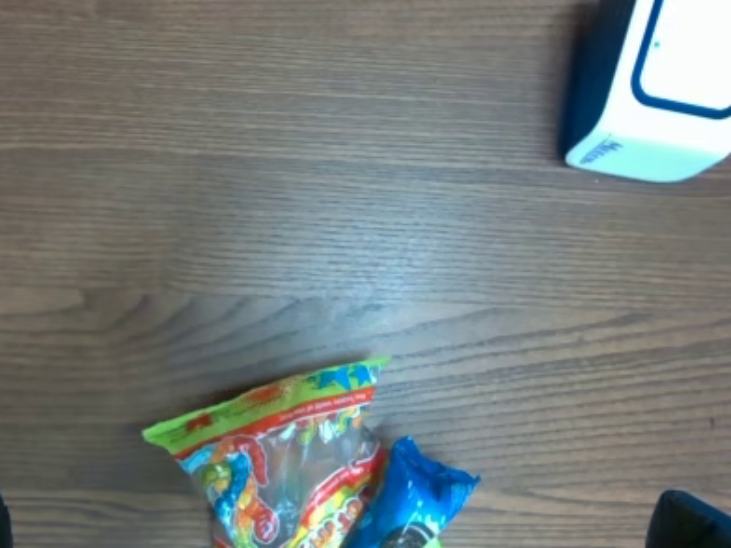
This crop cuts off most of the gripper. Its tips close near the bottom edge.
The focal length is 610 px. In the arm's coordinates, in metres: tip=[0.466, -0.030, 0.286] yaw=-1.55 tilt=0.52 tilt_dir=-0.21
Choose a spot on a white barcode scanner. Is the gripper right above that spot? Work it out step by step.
White barcode scanner: at (672, 58)
Going straight down, the gripper lands at: (261, 390)
Offset right in the image ≈ 0.230 m
Offset up in the image ≈ 0.189 m
Image right, in the arm's axes = (cos(yaw), sin(yaw)) = (cos(-1.55), sin(-1.55)) = (0.021, -1.000)
Image up, in the arm's axes = (-sin(yaw), cos(yaw)) = (1.000, 0.021)
Move = offset right · image right + offset up · image up = 0.230 · (0.021, -1.000) + 0.189 · (1.000, 0.021) = (0.194, -0.226) m
Goal = tip + move = (0.466, -0.030) + (0.194, -0.226) = (0.660, -0.256) m
Distance to move = √(0.194² + (-0.226)²) = 0.298 m
Lined up (within 0.02 m)? 0.298 ≥ 0.02, so no
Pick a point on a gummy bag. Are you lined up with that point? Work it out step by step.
Gummy bag: at (276, 450)
Going straight down, the gripper lands at: (261, 390)
Offset right in the image ≈ 0.008 m
Offset up in the image ≈ -0.031 m
Image right, in the arm's axes = (cos(yaw), sin(yaw)) = (cos(-1.55), sin(-1.55)) = (0.021, -1.000)
Image up, in the arm's axes = (-sin(yaw), cos(yaw)) = (1.000, 0.021)
Move = offset right · image right + offset up · image up = 0.008 · (0.021, -1.000) + (-0.031) · (1.000, 0.021) = (-0.031, -0.009) m
Goal = tip + move = (0.466, -0.030) + (-0.031, -0.009) = (0.435, -0.039) m
Distance to move = √((-0.031)² + (-0.009)²) = 0.032 m
Lined up (within 0.02 m)? 0.032 ≥ 0.02, so no
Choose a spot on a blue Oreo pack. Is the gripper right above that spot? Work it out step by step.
Blue Oreo pack: at (422, 496)
Going straight down, the gripper lands at: (261, 390)
Offset right in the image ≈ 0.090 m
Offset up in the image ≈ -0.059 m
Image right, in the arm's axes = (cos(yaw), sin(yaw)) = (cos(-1.55), sin(-1.55)) = (0.021, -1.000)
Image up, in the arm's axes = (-sin(yaw), cos(yaw)) = (1.000, 0.021)
Move = offset right · image right + offset up · image up = 0.090 · (0.021, -1.000) + (-0.059) · (1.000, 0.021) = (-0.057, -0.091) m
Goal = tip + move = (0.466, -0.030) + (-0.057, -0.091) = (0.409, -0.121) m
Distance to move = √((-0.057)² + (-0.091)²) = 0.107 m
Lined up (within 0.02 m)? 0.107 ≥ 0.02, so no
